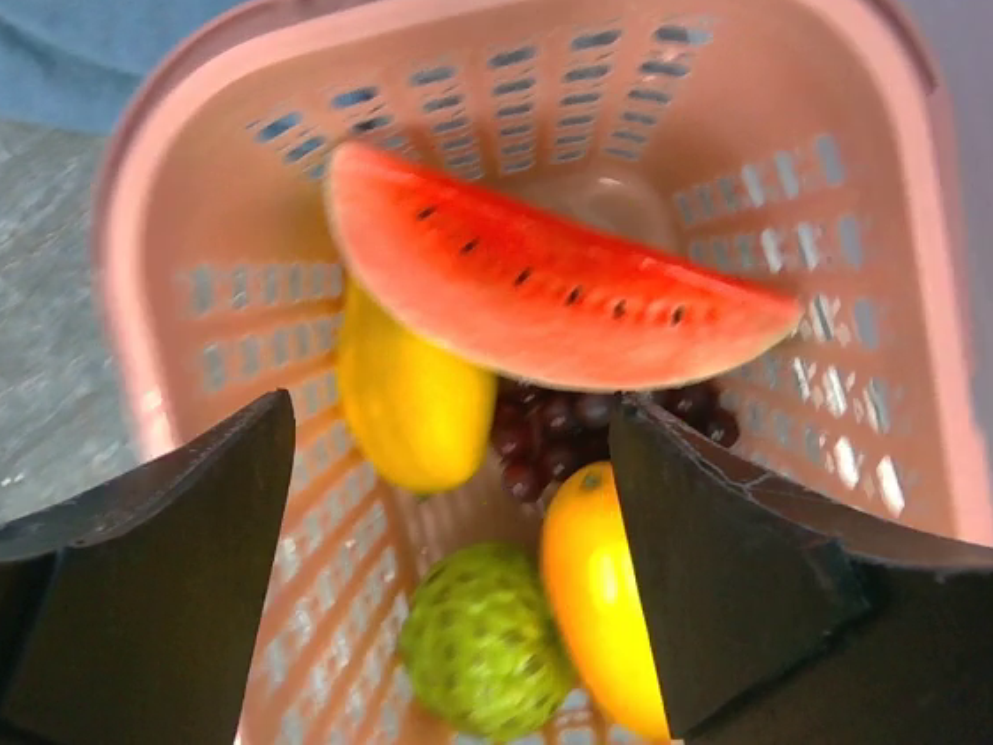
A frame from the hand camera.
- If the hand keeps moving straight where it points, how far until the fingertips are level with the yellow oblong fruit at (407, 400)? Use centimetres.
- 6.4 centimetres
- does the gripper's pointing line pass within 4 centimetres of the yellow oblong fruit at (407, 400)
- no
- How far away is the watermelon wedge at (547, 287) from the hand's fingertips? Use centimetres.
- 7.9 centimetres
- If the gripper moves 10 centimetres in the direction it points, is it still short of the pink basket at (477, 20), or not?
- no
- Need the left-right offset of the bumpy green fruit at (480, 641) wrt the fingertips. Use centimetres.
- right 1.0 centimetres
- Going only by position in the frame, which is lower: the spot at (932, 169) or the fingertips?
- the fingertips
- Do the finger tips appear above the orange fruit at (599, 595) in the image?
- yes
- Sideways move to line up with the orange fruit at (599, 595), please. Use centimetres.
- right 5.0 centimetres
